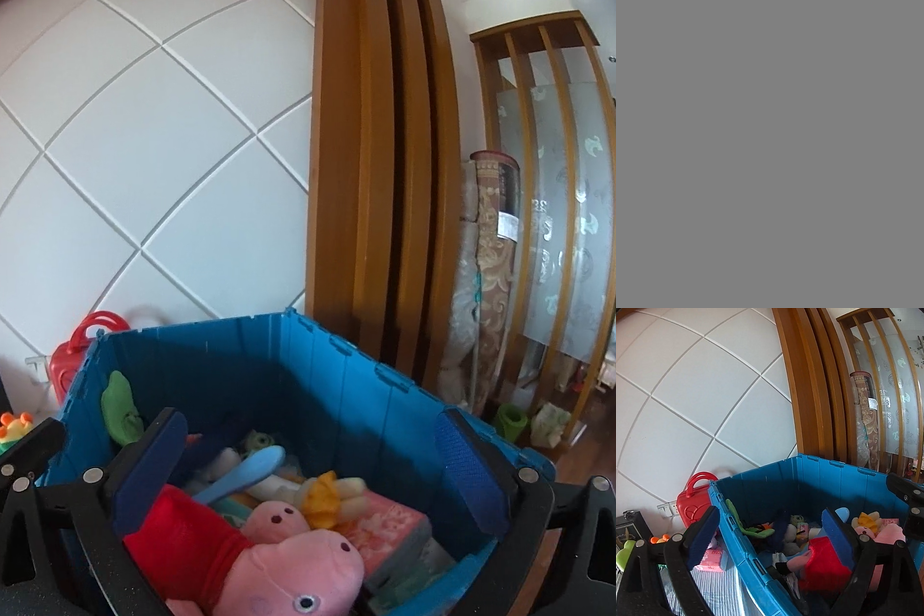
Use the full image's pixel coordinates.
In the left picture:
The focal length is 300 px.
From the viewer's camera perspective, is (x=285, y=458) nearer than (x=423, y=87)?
Yes

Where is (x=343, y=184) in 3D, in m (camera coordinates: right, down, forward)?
(0.090, -0.315, 0.721)

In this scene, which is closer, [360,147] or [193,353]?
[193,353]

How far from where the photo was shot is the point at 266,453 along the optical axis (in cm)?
27.0

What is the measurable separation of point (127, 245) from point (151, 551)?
0.706m

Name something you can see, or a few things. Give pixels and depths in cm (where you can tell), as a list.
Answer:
- red dress (189, 545): 13.8 cm
- blue plastic crate (267, 350): 64.1 cm
- orange-green toy (12, 429)

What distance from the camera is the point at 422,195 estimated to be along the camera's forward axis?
0.775 metres

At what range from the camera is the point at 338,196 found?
0.723 m

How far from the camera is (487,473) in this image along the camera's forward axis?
6.6 cm

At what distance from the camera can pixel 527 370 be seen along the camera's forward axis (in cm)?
116.4

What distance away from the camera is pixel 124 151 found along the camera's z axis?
0.579 metres

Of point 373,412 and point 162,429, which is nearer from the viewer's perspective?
point 162,429

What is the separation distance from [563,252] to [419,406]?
1.126m

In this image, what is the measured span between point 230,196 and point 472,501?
788 mm

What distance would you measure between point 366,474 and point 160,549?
32.9cm

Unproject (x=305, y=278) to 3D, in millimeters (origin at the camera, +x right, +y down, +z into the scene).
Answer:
(-6, -79, 794)

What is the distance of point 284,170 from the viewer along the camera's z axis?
0.764 m

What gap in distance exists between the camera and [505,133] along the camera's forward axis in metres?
1.017
